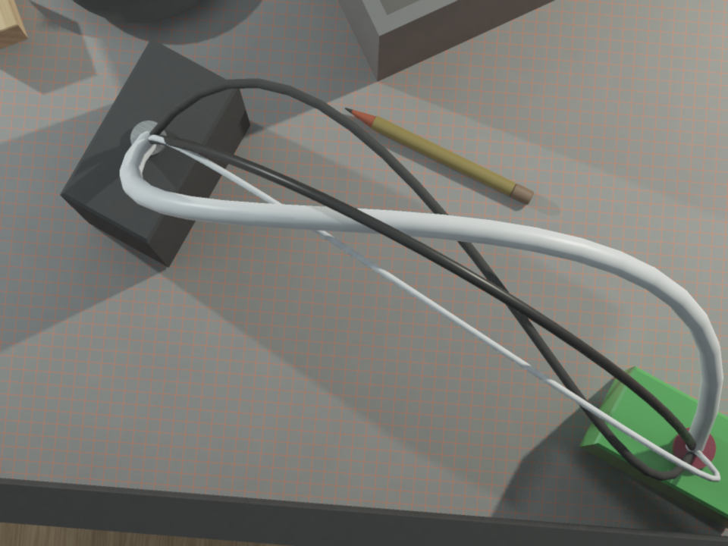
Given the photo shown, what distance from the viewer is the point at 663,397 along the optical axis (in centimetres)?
106.5

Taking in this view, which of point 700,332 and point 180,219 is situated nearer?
point 700,332

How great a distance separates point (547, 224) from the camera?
115.3cm

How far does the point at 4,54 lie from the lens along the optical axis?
116.6 centimetres

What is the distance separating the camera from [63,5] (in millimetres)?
1170

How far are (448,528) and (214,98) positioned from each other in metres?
0.317

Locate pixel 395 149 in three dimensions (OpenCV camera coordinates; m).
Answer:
(0.022, -0.085, 1.159)

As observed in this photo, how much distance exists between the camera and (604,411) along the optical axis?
3.598ft

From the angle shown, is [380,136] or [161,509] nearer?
[161,509]

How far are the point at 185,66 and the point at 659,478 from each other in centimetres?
38.2

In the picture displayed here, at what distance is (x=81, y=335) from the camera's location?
3.747 feet

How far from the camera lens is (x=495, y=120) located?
1162 mm

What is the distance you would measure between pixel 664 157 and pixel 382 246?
203mm

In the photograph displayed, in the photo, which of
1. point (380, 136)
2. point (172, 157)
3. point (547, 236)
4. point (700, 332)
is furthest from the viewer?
point (380, 136)

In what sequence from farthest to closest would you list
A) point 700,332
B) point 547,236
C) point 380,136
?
point 380,136, point 700,332, point 547,236

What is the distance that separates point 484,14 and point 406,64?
0.226ft

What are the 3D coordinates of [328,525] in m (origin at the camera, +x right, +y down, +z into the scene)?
(-0.018, 0.132, 0.888)

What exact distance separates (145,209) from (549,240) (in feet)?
0.899

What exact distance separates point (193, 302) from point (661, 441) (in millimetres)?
324

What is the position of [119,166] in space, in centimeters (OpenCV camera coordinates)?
(-15.0, -6.5, 103.7)

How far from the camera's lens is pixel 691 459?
3.446 feet

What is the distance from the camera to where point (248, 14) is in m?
1.170
